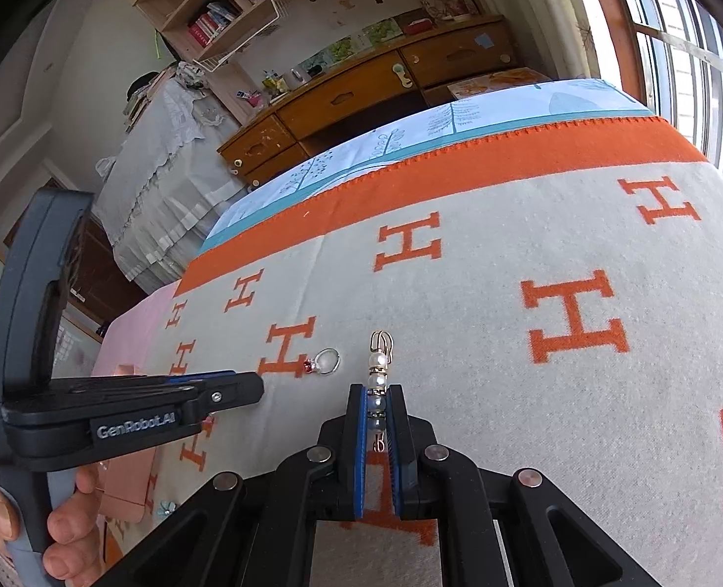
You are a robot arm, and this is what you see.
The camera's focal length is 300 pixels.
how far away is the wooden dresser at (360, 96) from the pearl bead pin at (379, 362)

114.1 cm

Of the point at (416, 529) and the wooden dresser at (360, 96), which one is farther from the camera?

the wooden dresser at (360, 96)

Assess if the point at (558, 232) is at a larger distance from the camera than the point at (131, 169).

no

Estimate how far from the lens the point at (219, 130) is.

135.5 cm

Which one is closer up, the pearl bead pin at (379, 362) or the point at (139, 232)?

the pearl bead pin at (379, 362)

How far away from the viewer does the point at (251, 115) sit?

141.1 cm

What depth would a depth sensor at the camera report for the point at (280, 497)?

5.7 cm

